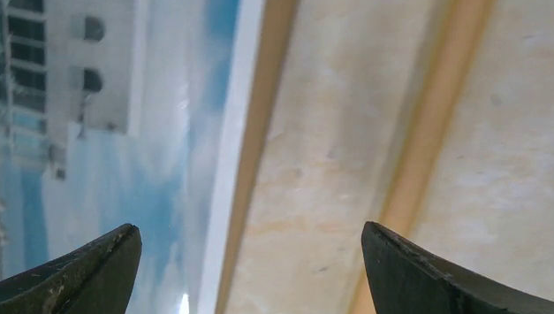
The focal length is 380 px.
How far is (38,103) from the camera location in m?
0.28

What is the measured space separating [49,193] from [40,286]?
0.850 feet

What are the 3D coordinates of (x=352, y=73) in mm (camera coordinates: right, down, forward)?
(43, -47, 222)

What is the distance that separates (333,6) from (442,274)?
0.17 meters

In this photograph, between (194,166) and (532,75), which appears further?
(194,166)

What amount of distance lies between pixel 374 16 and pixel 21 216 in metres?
0.32

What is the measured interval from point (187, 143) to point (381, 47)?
13.5 cm

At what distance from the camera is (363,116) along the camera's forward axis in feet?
0.74

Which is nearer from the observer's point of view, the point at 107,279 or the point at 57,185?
the point at 107,279

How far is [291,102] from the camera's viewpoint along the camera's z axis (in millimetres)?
234

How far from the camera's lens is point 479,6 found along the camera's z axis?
0.20 meters

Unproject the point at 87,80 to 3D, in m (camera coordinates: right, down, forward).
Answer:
(-0.134, -0.054, 0.268)

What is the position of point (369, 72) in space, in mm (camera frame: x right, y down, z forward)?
(52, -47, 220)

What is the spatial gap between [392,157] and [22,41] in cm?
27.4

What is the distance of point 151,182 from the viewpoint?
0.27 meters

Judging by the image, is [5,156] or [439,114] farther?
[5,156]

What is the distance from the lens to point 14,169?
12.06 inches

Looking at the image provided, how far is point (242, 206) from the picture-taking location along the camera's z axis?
0.845ft

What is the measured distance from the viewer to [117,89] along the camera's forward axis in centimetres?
26.3

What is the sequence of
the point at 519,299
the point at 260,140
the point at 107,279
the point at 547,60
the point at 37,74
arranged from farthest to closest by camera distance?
1. the point at 37,74
2. the point at 260,140
3. the point at 547,60
4. the point at 107,279
5. the point at 519,299

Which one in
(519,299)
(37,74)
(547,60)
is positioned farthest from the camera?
(37,74)

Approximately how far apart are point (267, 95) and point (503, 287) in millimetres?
173

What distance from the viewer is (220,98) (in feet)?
0.80
